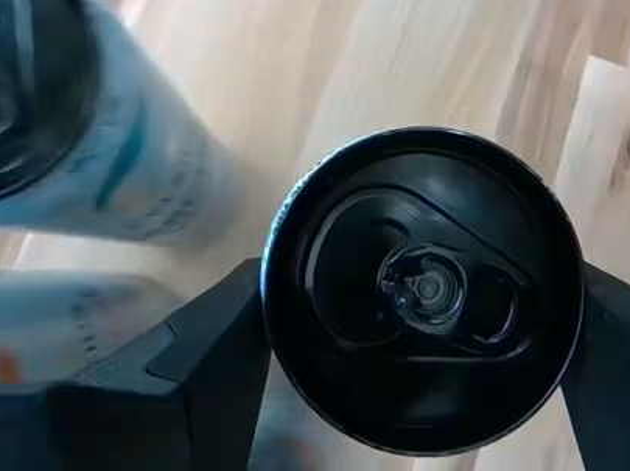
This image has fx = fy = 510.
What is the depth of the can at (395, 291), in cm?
8.7
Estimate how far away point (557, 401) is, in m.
0.383
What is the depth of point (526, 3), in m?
0.269
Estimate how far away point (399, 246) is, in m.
0.092
